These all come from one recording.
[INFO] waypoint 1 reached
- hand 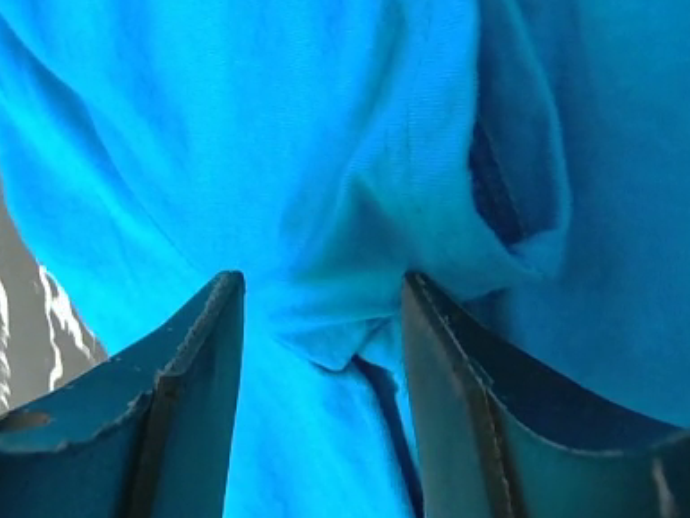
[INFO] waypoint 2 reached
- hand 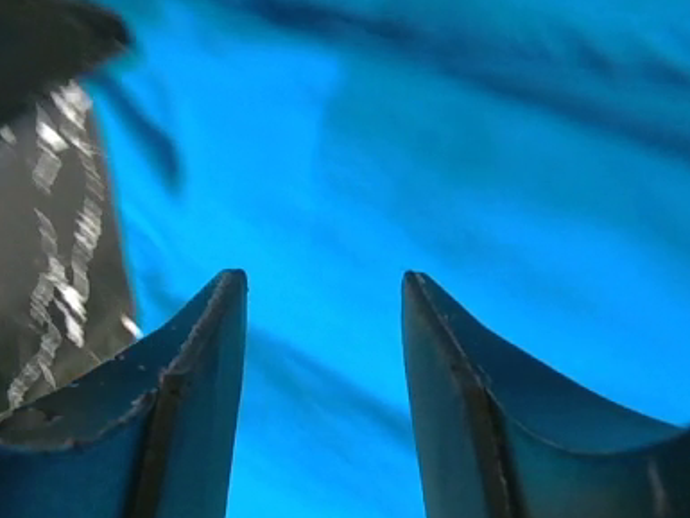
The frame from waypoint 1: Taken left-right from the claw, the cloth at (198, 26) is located 0.029 m left.
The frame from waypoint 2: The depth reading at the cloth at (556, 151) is 0.172 m.
